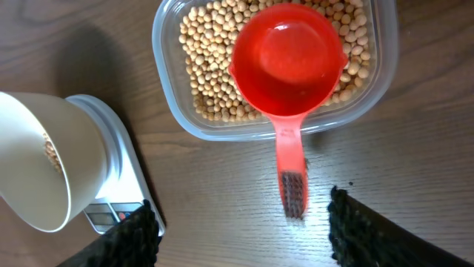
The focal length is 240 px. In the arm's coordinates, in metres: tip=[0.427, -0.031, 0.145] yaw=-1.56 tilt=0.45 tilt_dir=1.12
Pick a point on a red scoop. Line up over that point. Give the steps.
Red scoop: pixel (289, 84)
Spot straight below the gripper: (299, 134)
Gap right in the picture ≈ 0.002 m
Gap up in the picture ≈ 0.051 m
Picture right, in the arm's axes = (cos(yaw), sin(yaw)) = (cos(-1.56), sin(-1.56)) = (0.011, -1.000)
Picture up, in the arm's axes = (-sin(yaw), cos(yaw)) = (1.000, 0.011)
Move = gap right · picture right + gap up · picture up = 0.002 · (0.011, -1.000) + 0.051 · (1.000, 0.011) = (0.051, -0.001) m
Target = tip + move = (0.427, -0.031) + (0.051, -0.001) = (0.478, -0.032) m
Length of the move = √(0.051² + (-0.001)²) = 0.051 m
Lined up before moving (within 0.02 m)? 0.051 ≥ 0.02, so no
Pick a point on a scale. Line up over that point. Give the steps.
Scale: pixel (122, 193)
Spot straight below the gripper: (299, 134)
Gap right in the picture ≈ -0.232 m
Gap up in the picture ≈ -0.105 m
Picture right, in the arm's axes = (cos(yaw), sin(yaw)) = (cos(-1.56), sin(-1.56)) = (0.011, -1.000)
Picture up, in the arm's axes = (-sin(yaw), cos(yaw)) = (1.000, 0.011)
Move = gap right · picture right + gap up · picture up = -0.232 · (0.011, -1.000) + (-0.105) · (1.000, 0.011) = (-0.108, 0.231) m
Target = tip + move = (0.427, -0.031) + (-0.108, 0.231) = (0.319, 0.200) m
Length of the move = √((-0.108)² + 0.231²) = 0.255 m
Lined up before moving (within 0.02 m)? 0.255 ≥ 0.02, so no
